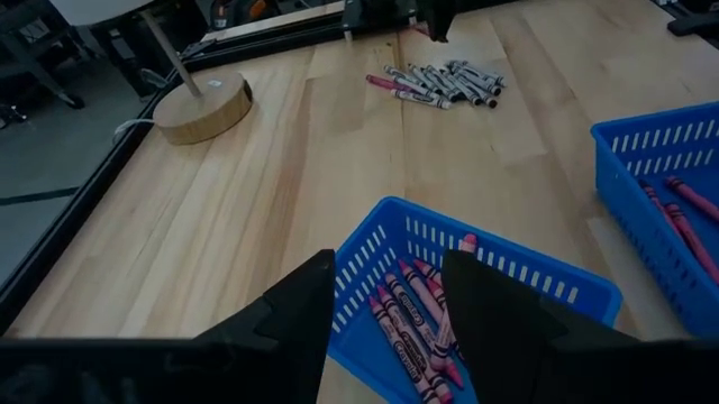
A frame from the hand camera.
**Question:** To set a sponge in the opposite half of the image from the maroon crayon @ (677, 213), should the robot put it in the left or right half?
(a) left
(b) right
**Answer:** a

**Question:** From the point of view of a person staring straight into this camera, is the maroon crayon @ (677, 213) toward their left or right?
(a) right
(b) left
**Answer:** b

